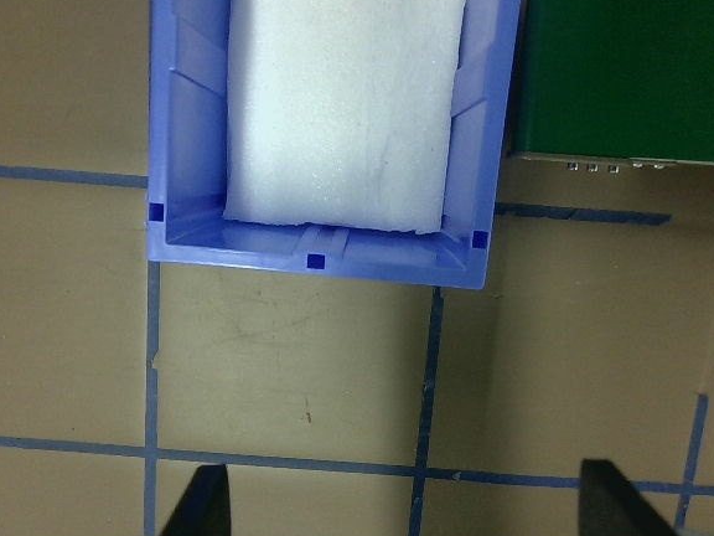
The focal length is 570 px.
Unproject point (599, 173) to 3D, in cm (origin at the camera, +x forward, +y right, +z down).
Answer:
(46.5, 19.6, -7.7)

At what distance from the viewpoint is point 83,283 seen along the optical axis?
480 mm

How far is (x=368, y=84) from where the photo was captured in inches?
16.64

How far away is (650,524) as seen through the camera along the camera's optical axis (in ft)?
0.374

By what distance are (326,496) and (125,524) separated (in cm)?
18.4

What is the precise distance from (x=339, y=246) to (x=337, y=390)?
0.552ft

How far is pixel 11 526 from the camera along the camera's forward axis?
1.699 ft

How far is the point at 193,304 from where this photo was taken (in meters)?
0.483

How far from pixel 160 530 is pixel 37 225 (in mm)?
289

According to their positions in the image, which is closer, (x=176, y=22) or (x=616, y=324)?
(x=176, y=22)

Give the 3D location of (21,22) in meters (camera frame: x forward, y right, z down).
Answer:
(0.445, -0.261, -0.190)

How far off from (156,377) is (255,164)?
207 millimetres

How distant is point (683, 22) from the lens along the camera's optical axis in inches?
14.93

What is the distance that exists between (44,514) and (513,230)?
0.485 metres

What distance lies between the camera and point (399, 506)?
514mm

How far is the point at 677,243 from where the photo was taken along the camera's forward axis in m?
0.475

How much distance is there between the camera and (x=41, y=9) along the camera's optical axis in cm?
44.4

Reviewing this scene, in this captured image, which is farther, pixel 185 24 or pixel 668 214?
pixel 668 214

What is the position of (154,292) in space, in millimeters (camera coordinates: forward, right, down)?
(481, -170, 20)

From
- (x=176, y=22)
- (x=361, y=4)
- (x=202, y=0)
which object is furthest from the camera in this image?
(x=361, y=4)

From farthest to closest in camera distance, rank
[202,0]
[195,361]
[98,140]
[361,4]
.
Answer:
[195,361], [98,140], [361,4], [202,0]

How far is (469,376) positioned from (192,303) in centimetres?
24.3

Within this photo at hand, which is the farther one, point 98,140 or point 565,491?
point 565,491
